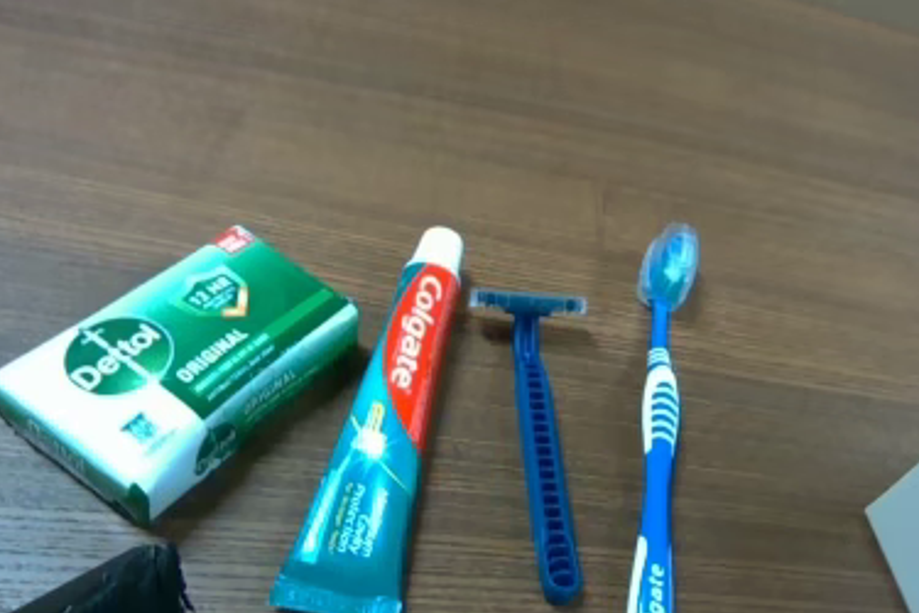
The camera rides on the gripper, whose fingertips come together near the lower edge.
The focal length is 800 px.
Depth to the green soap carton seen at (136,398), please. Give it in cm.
about 21.3 centimetres
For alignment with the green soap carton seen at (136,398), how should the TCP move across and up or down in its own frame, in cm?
left by 11.7 centimetres; down by 4.5 centimetres
